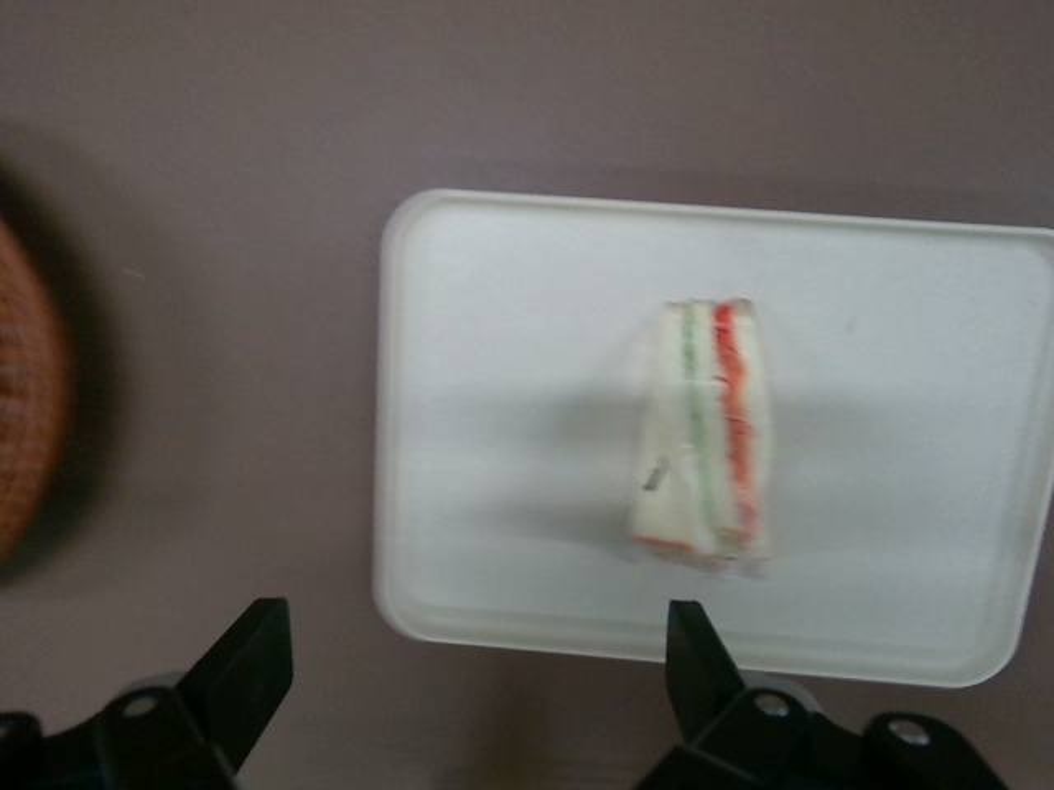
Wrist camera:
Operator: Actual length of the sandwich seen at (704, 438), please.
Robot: 14.6 centimetres
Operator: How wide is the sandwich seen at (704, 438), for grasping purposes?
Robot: 7.1 centimetres
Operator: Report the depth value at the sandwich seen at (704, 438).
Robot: 34.6 centimetres
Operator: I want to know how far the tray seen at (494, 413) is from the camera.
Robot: 36.7 centimetres
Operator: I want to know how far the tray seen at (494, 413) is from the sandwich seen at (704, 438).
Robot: 11.7 centimetres
